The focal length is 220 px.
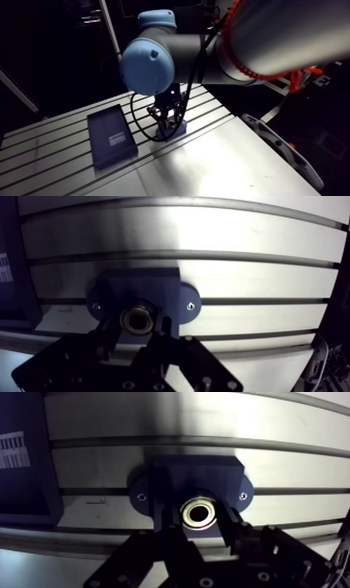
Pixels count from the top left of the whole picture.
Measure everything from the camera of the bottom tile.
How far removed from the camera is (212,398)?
0.545 ft

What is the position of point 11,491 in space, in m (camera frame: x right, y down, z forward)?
(-0.173, 0.002, 0.183)

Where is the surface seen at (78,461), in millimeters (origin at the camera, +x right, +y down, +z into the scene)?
(-88, -26, 183)

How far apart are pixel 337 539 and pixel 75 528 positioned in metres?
0.362

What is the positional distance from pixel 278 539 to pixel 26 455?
0.217m

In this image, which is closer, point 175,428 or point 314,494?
point 175,428

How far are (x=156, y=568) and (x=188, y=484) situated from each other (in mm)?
124

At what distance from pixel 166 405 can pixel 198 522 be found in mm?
100

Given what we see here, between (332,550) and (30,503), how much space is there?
40.5 cm

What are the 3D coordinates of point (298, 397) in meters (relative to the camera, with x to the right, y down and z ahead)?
(0.122, -0.089, 0.173)

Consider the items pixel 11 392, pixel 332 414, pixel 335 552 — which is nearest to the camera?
pixel 11 392

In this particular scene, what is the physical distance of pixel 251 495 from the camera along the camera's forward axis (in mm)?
203

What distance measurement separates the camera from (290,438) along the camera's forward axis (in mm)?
187

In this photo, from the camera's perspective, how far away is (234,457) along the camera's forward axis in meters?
0.188

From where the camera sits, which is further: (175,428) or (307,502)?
(307,502)

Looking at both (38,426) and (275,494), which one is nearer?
(38,426)

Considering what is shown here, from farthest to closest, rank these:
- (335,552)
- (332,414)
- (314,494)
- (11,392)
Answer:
(335,552)
(314,494)
(332,414)
(11,392)

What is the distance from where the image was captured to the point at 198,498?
174mm

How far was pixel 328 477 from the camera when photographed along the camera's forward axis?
0.213 metres

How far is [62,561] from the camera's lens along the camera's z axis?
229mm

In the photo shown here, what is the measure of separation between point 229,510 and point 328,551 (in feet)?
0.758

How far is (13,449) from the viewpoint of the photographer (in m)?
0.163

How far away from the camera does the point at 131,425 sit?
0.565 ft
